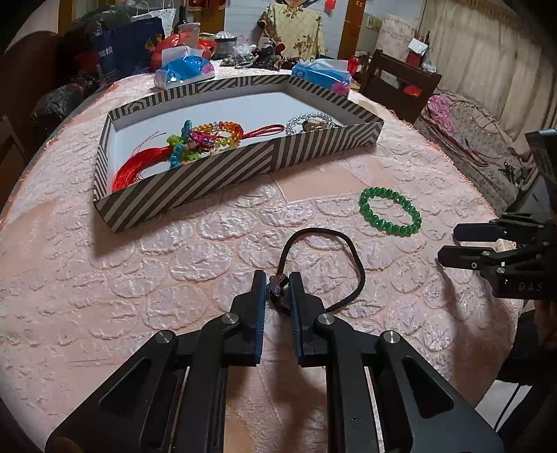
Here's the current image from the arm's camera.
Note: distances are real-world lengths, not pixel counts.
Measure the spot at x=126, y=228 to the spot at x=236, y=79, straight line.
30.3 cm
Roughly how much farther back than the spot at x=252, y=369 is the spot at x=215, y=241?
4.8 cm
So how far away from us is the spot at x=126, y=228 in this picture?
13.7 cm
Kindly provide the distance between the spot at x=314, y=102 and the spot at x=215, y=241.
30.5 cm
How far away does the spot at x=429, y=223 sit from the point where this was shot?
17.6 cm
Estimate the camera's range to the spot at x=314, y=102.
31.9 cm
